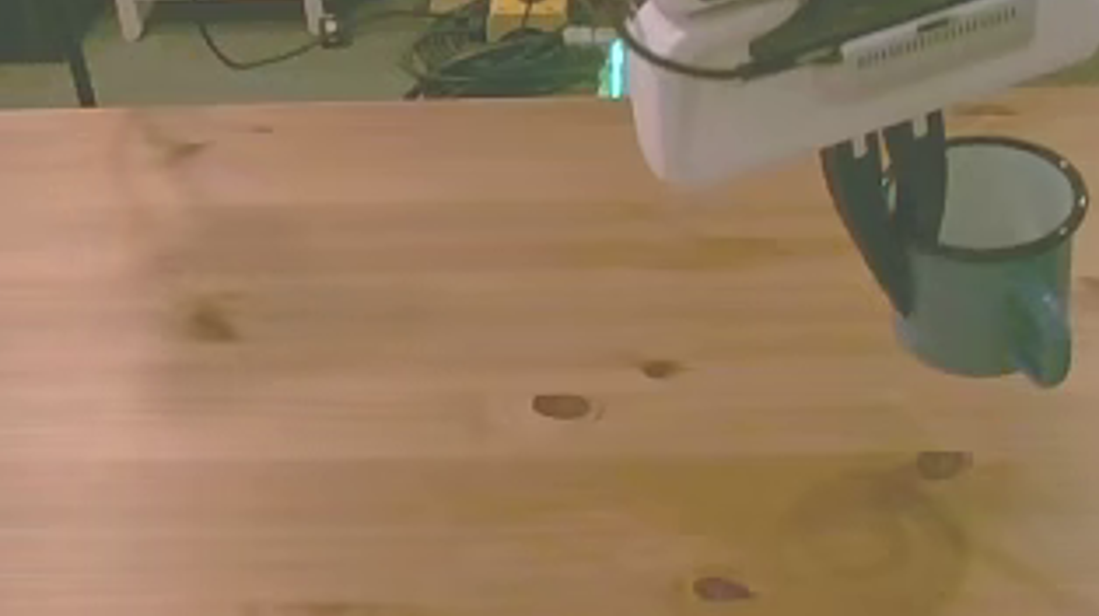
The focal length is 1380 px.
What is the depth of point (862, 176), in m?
0.59
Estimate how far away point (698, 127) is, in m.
0.56
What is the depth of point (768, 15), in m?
0.53
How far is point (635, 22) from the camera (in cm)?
56.5
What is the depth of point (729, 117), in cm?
55.7
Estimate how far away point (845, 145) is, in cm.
58.0
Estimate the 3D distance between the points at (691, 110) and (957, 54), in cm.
11.5
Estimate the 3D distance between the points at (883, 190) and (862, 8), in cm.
8.5
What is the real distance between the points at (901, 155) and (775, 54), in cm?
8.0
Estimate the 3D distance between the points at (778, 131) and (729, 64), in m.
0.04
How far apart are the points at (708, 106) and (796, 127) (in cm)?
4.0
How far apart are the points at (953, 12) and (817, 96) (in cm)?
6.4
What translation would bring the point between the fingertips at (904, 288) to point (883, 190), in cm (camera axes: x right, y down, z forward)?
-2.0, -4.5, -3.6
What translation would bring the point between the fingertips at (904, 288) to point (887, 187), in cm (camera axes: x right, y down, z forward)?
-1.8, -4.6, -3.6
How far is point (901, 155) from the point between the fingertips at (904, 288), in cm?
7.3
